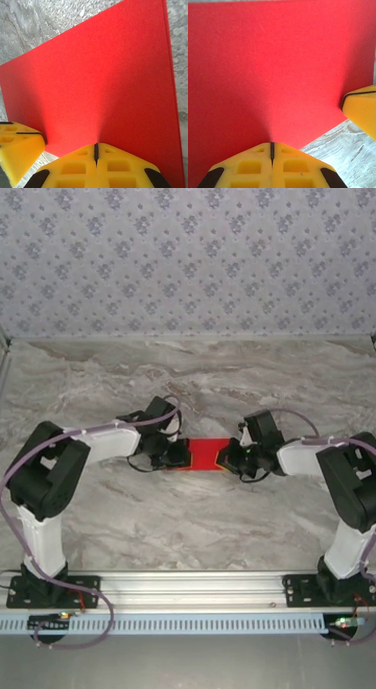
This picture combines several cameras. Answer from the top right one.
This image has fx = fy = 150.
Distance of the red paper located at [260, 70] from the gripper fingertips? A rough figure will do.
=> Approximately 2in.
